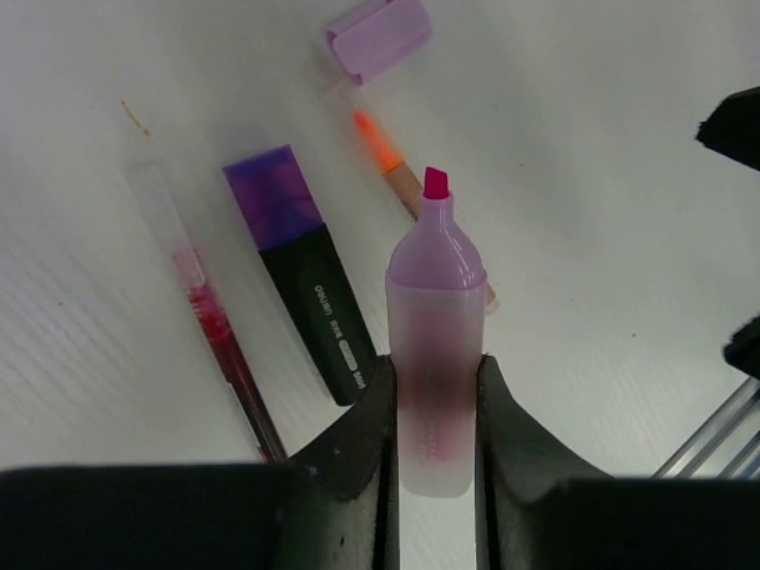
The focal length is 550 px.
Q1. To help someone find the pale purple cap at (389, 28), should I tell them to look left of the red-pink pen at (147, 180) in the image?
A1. no

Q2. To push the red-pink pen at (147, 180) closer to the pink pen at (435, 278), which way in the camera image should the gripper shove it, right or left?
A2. right

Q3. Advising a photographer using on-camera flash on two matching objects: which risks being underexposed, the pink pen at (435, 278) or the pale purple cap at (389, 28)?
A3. the pale purple cap

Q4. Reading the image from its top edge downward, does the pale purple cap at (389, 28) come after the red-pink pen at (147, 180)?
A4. no

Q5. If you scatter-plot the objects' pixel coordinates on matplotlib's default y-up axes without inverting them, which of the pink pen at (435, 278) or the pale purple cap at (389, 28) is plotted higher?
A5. the pink pen

